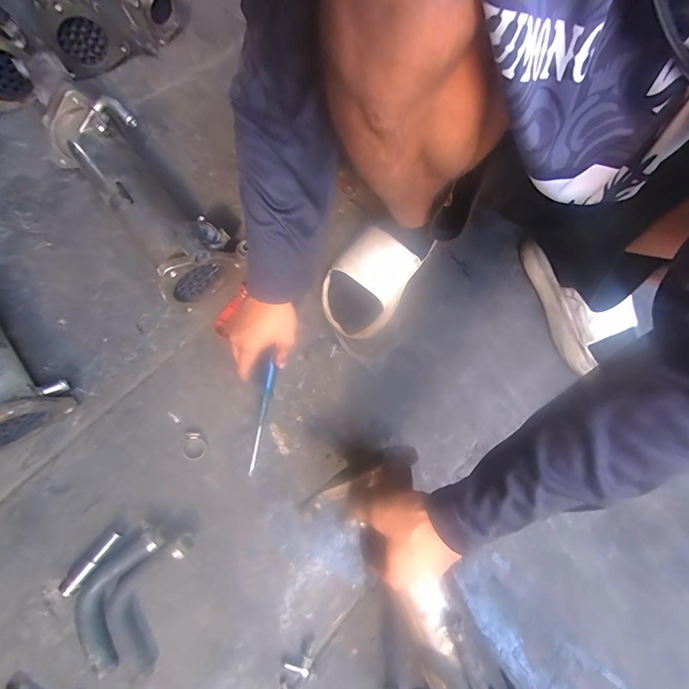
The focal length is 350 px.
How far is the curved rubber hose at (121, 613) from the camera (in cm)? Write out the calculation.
Opposite edges: (137, 525), (112, 670)
Actual size: about 17.6 cm
Size in pixels = sqrt((137 - 112)^2 + (670 - 525)^2) = 147 px
Distance from the camera = focal length * actual size / size in pixels = 350 * 17.6 / 147 = 41.9 cm
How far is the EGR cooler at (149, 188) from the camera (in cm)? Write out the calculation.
Opposite edges: (51, 96), (220, 289)
Actual size: about 37.4 cm
Size in pixels = sqrt((220 - 51)^2 + (289 - 96)^2) = 257 px
Distance from the camera = focal length * actual size / size in pixels = 350 * 37.4 / 257 = 50.9 cm
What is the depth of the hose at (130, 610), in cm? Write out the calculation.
Opposite edges: (182, 534), (139, 675)
Actual size: about 17.8 cm
Size in pixels = sqrt((182 - 139)^2 + (675 - 534)^2) = 147 px
Distance from the camera = focal length * actual size / size in pixels = 350 * 17.8 / 147 = 42.4 cm
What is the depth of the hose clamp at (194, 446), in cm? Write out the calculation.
Opposite edges: (192, 428), (192, 460)
Actual size: about 4.4 cm
Size in pixels = 460 - 428 = 32 px
Distance from the camera = focal length * actual size / size in pixels = 350 * 4.4 / 32 = 48.1 cm
